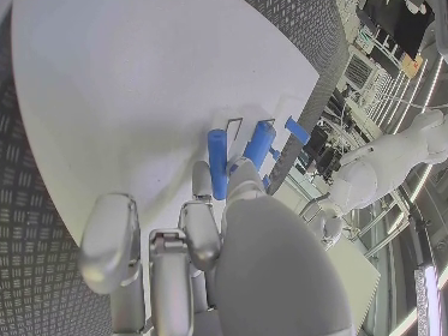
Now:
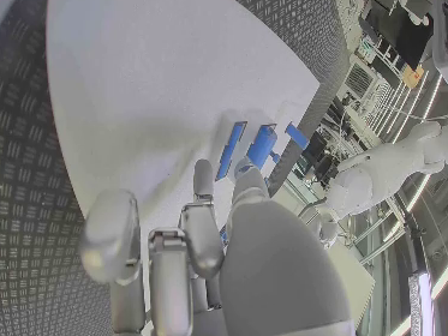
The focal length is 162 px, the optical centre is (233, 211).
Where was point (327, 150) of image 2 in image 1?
[328, 143]
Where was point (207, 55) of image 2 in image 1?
[192, 48]
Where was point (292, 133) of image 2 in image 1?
[292, 128]
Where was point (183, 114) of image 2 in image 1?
[169, 115]
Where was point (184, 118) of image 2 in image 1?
[171, 119]
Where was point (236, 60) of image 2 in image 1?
[226, 52]
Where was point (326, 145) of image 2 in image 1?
[327, 138]
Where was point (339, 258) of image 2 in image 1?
[343, 252]
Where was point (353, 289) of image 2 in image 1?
[358, 283]
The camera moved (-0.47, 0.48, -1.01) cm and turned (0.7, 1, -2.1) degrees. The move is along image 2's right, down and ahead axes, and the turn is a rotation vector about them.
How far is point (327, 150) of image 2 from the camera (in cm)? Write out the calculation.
Same point in image 1: (328, 143)
Lens distortion: too large to triangulate
Depth by eye ≈ 163.7 cm
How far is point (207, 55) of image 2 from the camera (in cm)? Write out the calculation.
Same point in image 1: (192, 48)
Lens distortion: too large to triangulate
Depth by eye ≈ 8.0 cm
